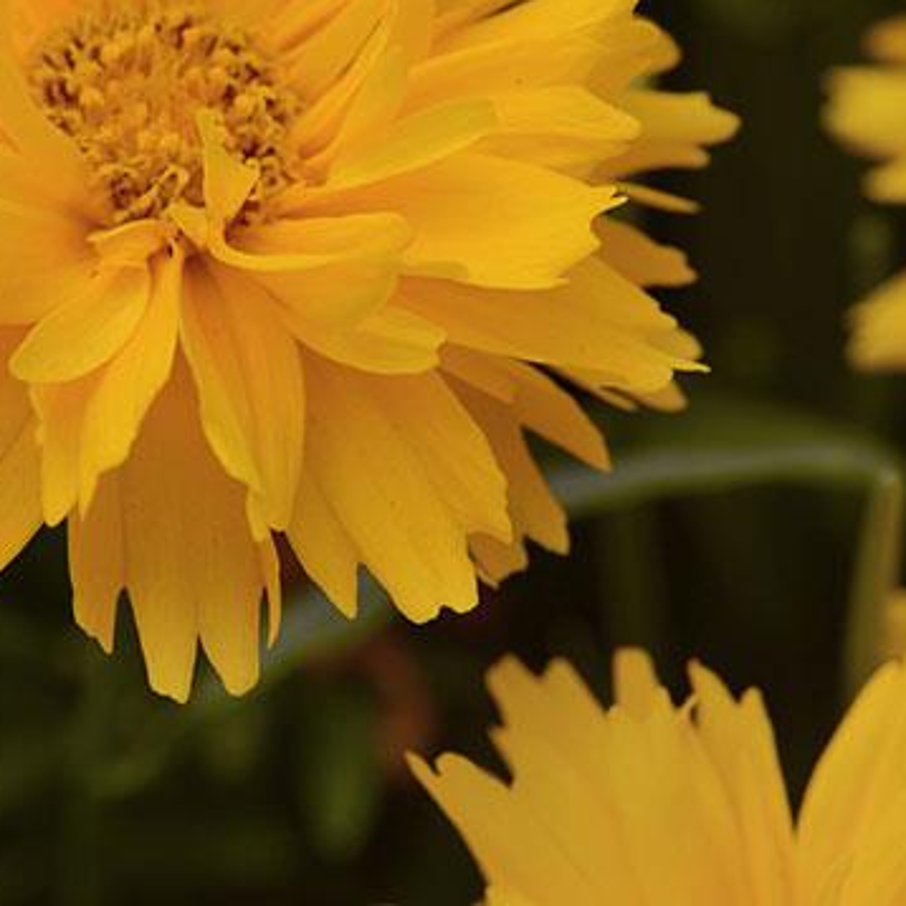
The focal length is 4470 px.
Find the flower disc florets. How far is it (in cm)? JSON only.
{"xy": [165, 105], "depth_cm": 20.8}
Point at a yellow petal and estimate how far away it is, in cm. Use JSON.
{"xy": [173, 555], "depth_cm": 19.5}
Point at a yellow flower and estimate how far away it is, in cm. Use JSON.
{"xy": [145, 178], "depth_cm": 20.7}
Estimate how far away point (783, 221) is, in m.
0.297
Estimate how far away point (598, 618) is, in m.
0.279
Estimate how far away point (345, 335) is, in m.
0.191
